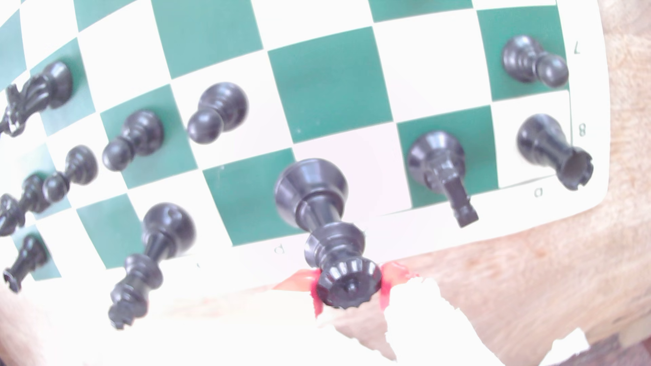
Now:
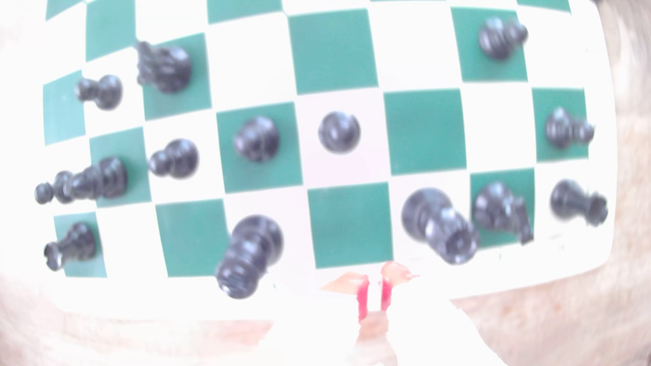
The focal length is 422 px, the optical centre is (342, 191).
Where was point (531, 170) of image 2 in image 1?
[486, 109]
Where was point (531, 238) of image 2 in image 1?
[471, 218]
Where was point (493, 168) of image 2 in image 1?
[430, 113]
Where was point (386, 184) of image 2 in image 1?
[289, 151]
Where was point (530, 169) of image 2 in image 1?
[485, 108]
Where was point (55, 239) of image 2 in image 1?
[17, 254]
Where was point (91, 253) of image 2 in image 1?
[42, 259]
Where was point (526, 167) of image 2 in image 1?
[478, 106]
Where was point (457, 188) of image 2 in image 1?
[382, 142]
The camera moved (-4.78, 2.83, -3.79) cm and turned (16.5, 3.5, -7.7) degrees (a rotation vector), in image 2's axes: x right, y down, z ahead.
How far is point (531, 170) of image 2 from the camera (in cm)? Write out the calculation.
Match in image 1: (486, 109)
Lens distortion: too large to triangulate
Depth ≈ 18.4 cm
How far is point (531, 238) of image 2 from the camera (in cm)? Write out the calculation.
Match in image 1: (471, 218)
Lens distortion: too large to triangulate
Depth ≈ 15.2 cm
